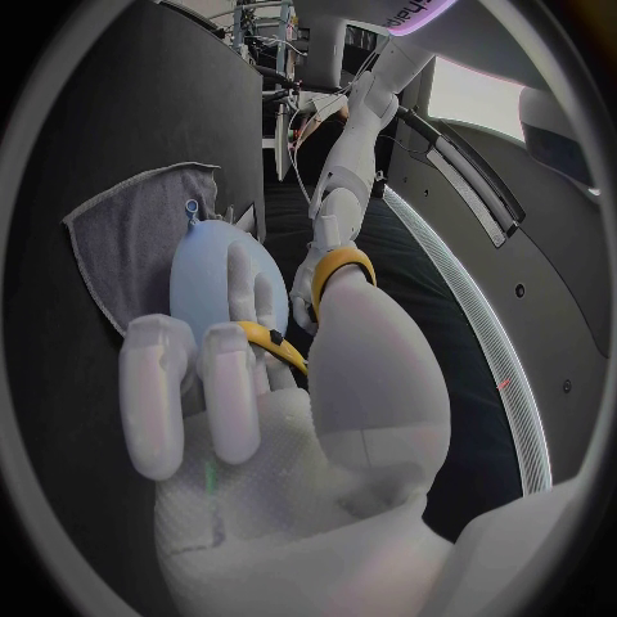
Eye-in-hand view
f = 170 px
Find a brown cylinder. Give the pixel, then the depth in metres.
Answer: Not found
